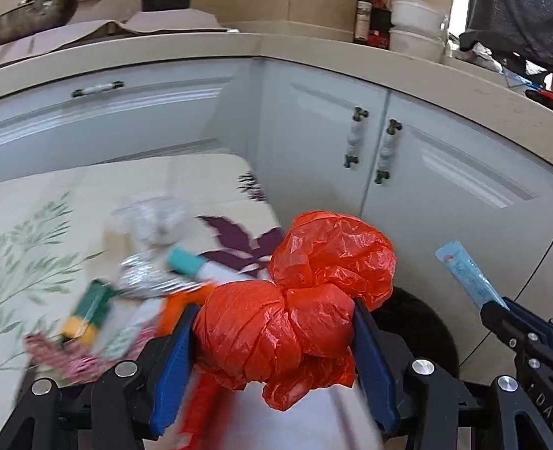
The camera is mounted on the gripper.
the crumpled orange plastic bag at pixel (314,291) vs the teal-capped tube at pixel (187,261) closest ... crumpled orange plastic bag
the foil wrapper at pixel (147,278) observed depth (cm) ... 20.5
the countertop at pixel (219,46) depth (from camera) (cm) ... 62.1
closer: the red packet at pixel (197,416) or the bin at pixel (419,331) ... red packet
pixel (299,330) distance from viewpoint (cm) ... 9.3
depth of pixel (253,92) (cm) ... 75.9
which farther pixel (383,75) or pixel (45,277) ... pixel (383,75)
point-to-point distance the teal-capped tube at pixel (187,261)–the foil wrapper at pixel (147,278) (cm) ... 3.6
